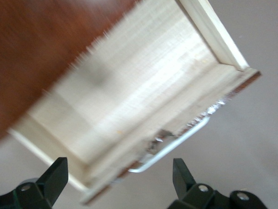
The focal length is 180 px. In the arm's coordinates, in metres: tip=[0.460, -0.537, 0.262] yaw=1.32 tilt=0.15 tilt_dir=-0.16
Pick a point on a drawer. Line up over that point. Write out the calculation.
Drawer: at (134, 93)
Spot straight below the gripper: (124, 111)
Error right in the picture ≈ 0.020 m
Error up in the picture ≈ 0.035 m
Picture right, in the arm's axes = (cos(yaw), sin(yaw)) = (cos(1.32), sin(1.32)) = (0.248, 0.969)
Picture up, in the arm's axes = (-sin(yaw), cos(yaw)) = (-0.969, 0.248)
Move = error right × picture right + error up × picture up = 0.020 × (0.248, 0.969) + 0.035 × (-0.969, 0.248) = (-0.029, 0.028) m
Goal = tip + move = (0.460, -0.537) + (-0.029, 0.028) = (0.431, -0.509) m
Length of the move = √((-0.029)² + 0.028²) = 0.040 m
Already lined up (within 0.02 m)? 0.040 ≥ 0.02, so no
